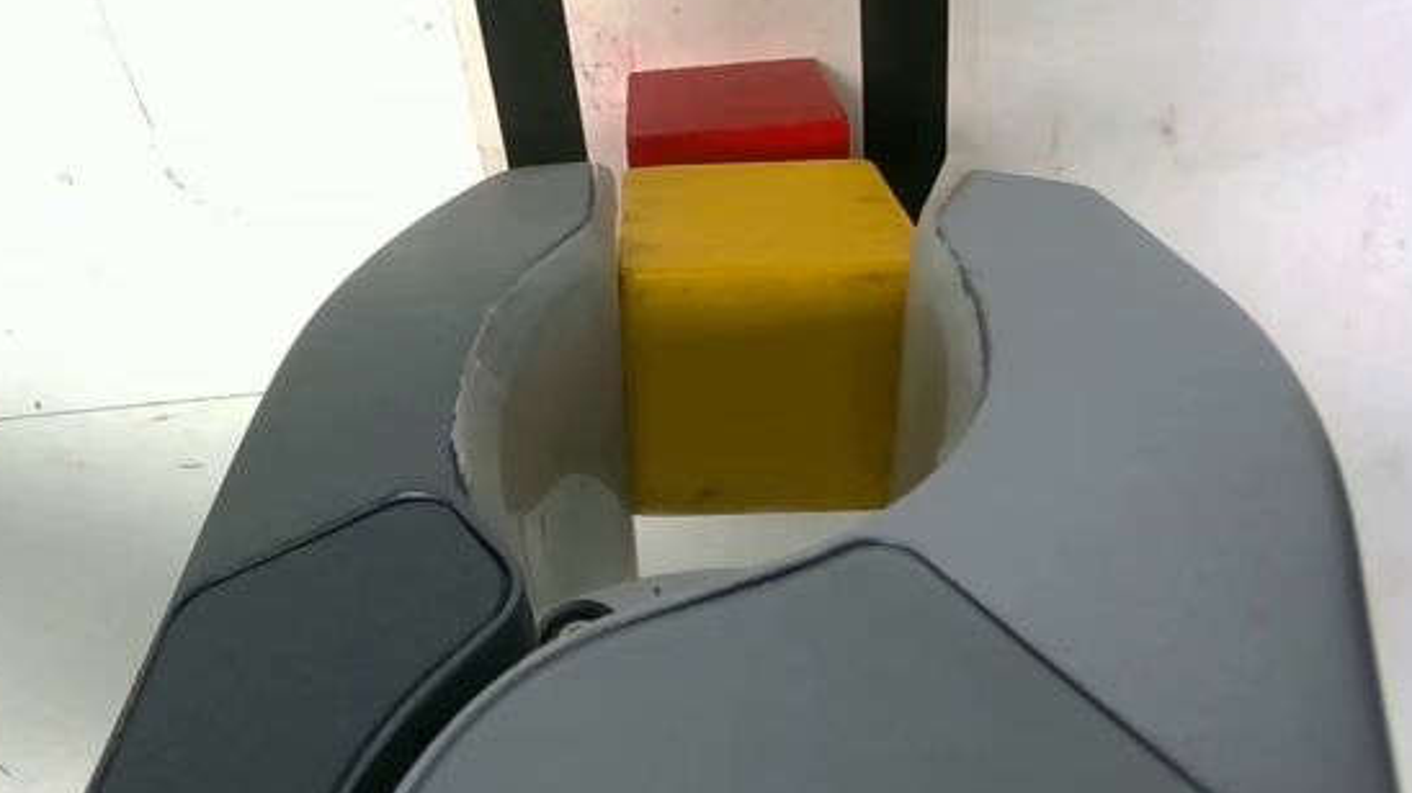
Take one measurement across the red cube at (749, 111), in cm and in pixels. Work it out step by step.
Actual span ≈ 4.0 cm
Endpoints: (627, 118), (846, 107)
Span in pixels = √((846 - 627)² + (118 - 107)²) = 219 px
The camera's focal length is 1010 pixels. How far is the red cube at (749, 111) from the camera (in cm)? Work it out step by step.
Distance from the camera = focal length · actual span / span in pixels = 1010 · 4.0 / 219 = 18.4 cm
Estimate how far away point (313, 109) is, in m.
0.222
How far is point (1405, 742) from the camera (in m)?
0.315
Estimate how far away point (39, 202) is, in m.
0.233
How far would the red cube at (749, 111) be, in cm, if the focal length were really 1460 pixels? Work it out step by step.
Distance from the camera = focal length · actual span / span in pixels = 1460 · 4.0 / 219 = 26.7 cm
